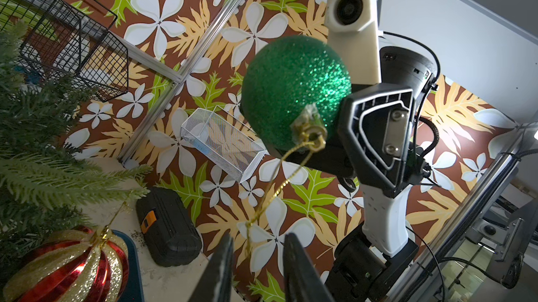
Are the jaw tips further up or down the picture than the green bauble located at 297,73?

Down.

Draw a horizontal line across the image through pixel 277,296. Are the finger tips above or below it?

Above.

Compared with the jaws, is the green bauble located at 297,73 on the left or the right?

Right.

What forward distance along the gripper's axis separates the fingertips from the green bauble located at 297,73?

Around 3.2 centimetres.

